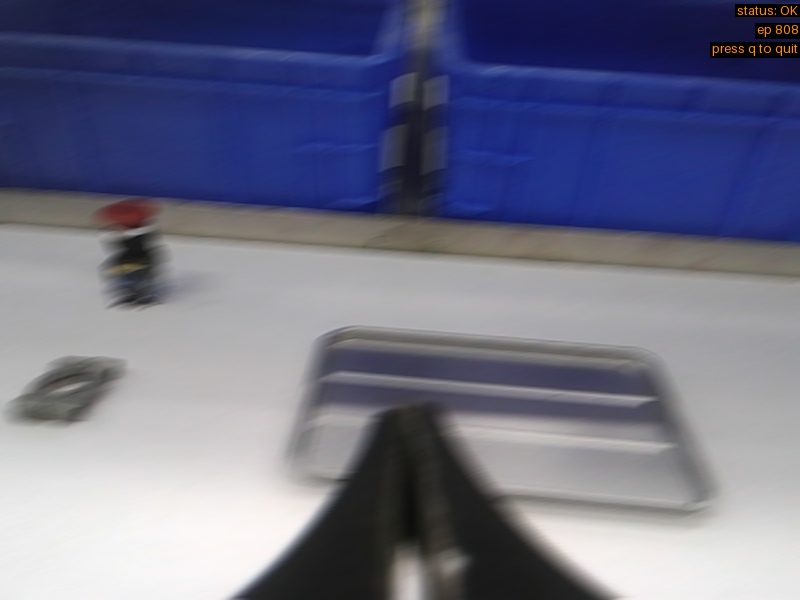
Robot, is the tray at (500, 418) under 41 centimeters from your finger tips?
yes
